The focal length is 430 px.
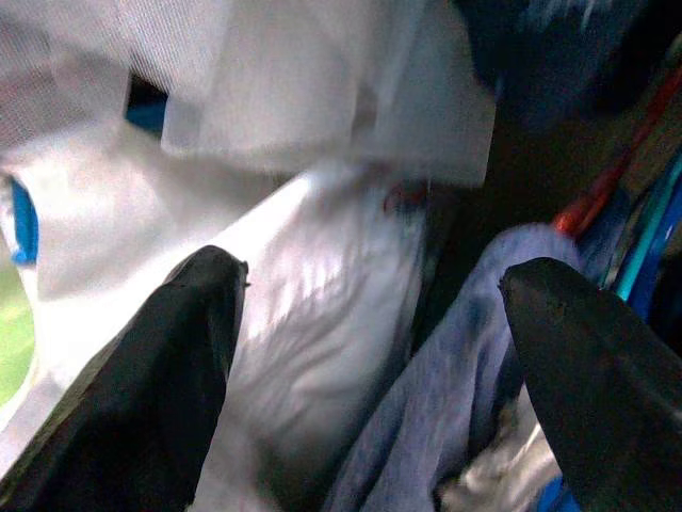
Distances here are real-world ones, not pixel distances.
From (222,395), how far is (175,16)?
3.35 inches

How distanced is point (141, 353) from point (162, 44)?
3.07 inches

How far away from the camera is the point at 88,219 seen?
0.172 m

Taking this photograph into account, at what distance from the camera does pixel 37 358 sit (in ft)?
0.607

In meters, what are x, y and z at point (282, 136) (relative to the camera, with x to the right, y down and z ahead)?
(-0.021, -0.042, 0.156)

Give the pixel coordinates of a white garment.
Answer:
[310, 321]

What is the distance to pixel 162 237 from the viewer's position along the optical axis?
196 millimetres

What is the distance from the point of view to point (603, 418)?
6.5 cm

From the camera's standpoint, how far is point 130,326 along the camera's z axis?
0.214ft

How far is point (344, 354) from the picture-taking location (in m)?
0.264

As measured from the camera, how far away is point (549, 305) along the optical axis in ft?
0.256

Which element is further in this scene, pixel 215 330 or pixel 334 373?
pixel 334 373

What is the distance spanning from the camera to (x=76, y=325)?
18.5 centimetres

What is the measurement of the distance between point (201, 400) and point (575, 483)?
65mm

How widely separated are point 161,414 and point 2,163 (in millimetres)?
139

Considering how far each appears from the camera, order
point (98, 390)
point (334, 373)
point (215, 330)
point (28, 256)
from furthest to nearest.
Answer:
point (334, 373) → point (28, 256) → point (215, 330) → point (98, 390)

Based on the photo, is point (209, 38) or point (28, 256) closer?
point (209, 38)

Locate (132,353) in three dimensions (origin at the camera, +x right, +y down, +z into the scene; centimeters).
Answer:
(-2.9, 1.4, 6.1)
